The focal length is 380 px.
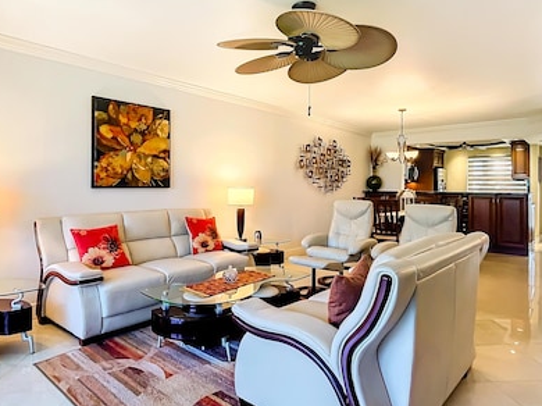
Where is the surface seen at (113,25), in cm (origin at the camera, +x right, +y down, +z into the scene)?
(-127, -142, 294)

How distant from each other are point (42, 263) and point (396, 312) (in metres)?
3.04

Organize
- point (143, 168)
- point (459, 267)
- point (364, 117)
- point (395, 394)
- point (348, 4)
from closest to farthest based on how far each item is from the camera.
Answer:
point (395, 394) → point (459, 267) → point (348, 4) → point (143, 168) → point (364, 117)

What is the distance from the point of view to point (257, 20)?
2.84 metres

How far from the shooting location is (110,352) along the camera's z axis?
2796 millimetres

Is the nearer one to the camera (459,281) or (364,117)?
(459,281)

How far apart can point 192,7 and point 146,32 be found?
0.66 m

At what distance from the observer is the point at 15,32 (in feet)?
10.1

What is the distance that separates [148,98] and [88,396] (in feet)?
10.3

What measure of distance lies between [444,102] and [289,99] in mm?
2230

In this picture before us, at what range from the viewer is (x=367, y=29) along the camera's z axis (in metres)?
2.19

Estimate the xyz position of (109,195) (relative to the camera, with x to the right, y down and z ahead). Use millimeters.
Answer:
(-1739, -90, 4013)

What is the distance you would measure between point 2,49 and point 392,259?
3649mm

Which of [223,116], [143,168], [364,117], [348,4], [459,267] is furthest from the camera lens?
[364,117]

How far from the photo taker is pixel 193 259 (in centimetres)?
382

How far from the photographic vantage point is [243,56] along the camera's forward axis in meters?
3.72

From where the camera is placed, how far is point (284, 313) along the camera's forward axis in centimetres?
187

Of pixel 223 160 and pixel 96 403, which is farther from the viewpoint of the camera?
pixel 223 160

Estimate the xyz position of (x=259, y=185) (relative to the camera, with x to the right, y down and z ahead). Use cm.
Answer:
(-20, -28, 579)

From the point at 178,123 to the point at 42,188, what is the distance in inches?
67.5

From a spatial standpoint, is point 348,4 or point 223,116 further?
point 223,116

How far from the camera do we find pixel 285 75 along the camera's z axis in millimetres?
4291

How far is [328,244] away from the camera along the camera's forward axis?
494cm
